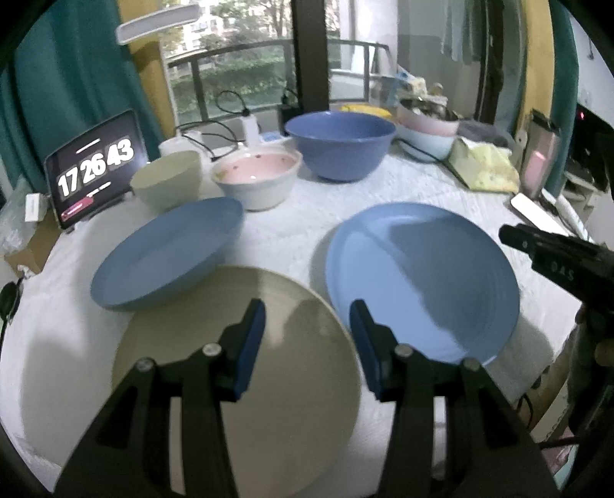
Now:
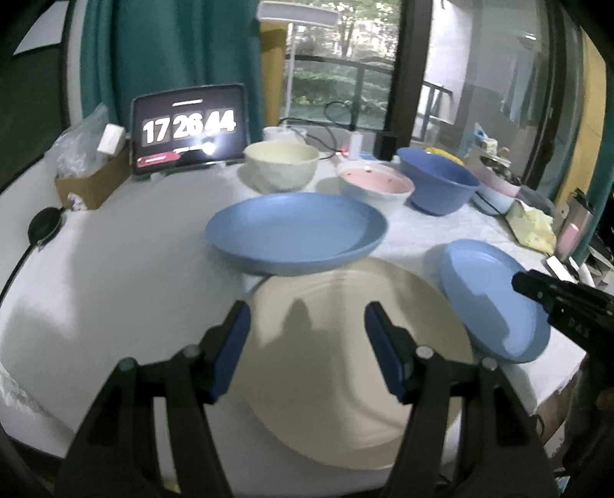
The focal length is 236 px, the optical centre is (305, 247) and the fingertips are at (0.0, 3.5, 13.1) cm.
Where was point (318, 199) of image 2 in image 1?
[185, 212]
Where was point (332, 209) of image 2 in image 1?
[196, 218]
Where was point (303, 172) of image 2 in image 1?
[179, 184]
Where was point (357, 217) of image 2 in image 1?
[220, 219]
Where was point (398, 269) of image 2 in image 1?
[261, 273]
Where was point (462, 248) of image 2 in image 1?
[372, 217]
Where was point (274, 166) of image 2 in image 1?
[150, 189]
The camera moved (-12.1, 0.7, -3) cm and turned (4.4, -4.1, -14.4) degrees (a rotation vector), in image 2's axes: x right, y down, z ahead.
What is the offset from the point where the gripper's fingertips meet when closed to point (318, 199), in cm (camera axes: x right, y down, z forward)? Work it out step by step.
Match in image 1: (185, 212)
Lens distortion: too large to triangulate
Estimated depth ≈ 32.5 cm
Right of the camera = (x - centre x) × depth / focal length = (318 - 305) × 32.5 / 236 = 1.8 cm
Down from the camera = (y - centre y) × depth / focal length = (199 - 247) × 32.5 / 236 = -6.6 cm
Offset = (right, down, depth) - fingertips = (1.8, -6.6, 32.5) - (0.0, 3.5, 13.1) = (1.8, -10.1, 19.4) cm
Would the fingertips close on that exact spot? no
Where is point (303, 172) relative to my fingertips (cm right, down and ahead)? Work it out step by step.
Match in image 1: (179, 184)
Lens distortion: too large to triangulate
Estimated depth ≈ 32.8 cm
Right of the camera ≈ -0.3 cm
Down from the camera ≈ -10.9 cm
Offset = (right, down, depth) - fingertips = (-0.3, -10.9, 32.8) - (0.0, 3.5, 13.1) = (-0.3, -14.4, 19.7) cm
Would the fingertips close on that exact spot? no
